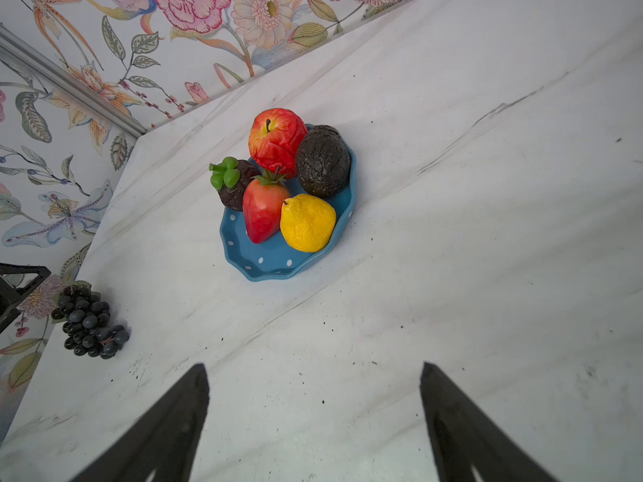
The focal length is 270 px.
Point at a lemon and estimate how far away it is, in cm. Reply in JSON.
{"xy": [307, 221], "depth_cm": 25.7}
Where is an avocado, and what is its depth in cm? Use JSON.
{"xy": [323, 159], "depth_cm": 26.1}
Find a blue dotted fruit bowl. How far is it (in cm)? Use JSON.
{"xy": [270, 260], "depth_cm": 32.0}
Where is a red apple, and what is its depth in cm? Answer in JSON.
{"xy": [278, 131], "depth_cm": 29.7}
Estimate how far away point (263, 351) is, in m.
0.29
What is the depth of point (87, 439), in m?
0.38
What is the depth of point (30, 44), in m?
0.57
